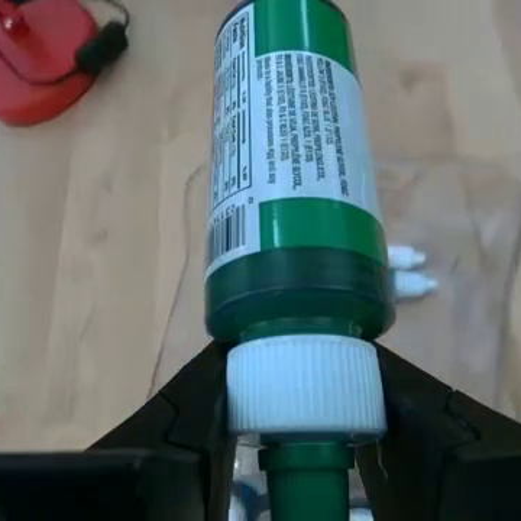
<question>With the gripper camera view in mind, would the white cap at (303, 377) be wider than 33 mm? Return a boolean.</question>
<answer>False</answer>
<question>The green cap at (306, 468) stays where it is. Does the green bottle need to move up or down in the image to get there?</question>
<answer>Down</answer>
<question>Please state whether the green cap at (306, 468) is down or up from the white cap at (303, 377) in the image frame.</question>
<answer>Down</answer>
